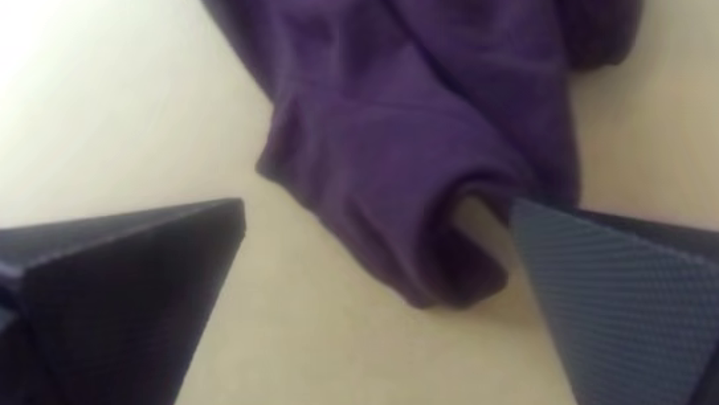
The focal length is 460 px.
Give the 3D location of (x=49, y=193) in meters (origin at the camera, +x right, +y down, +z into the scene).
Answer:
(-0.205, 0.007, 0.253)

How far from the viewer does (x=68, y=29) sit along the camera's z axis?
26.1cm

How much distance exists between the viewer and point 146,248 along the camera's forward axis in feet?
0.236

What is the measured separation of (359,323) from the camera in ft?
0.783

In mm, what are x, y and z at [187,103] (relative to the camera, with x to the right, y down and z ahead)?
(-102, -54, 252)

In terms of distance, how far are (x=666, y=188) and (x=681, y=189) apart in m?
0.012

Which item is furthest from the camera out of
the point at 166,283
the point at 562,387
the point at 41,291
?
the point at 562,387

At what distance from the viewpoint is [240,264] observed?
0.244 m

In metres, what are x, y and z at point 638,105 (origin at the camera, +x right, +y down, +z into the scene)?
(0.172, -0.052, 0.238)

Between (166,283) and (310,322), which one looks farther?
(310,322)

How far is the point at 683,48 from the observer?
23.8 centimetres

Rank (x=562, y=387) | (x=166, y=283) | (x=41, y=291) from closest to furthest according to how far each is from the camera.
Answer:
(x=41, y=291) → (x=166, y=283) → (x=562, y=387)

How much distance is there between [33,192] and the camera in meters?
0.254

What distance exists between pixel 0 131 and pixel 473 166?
0.325 meters

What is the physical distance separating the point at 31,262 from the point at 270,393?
215 millimetres

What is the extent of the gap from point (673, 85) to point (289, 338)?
10.99 inches

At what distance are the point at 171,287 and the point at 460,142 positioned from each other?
4.24 inches

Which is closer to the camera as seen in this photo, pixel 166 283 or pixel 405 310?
pixel 166 283

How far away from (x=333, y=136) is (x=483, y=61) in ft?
0.217

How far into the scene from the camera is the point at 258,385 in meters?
0.239

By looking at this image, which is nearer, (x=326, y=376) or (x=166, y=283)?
(x=166, y=283)

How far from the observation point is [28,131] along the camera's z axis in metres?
0.257

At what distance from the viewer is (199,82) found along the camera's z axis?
0.828 ft
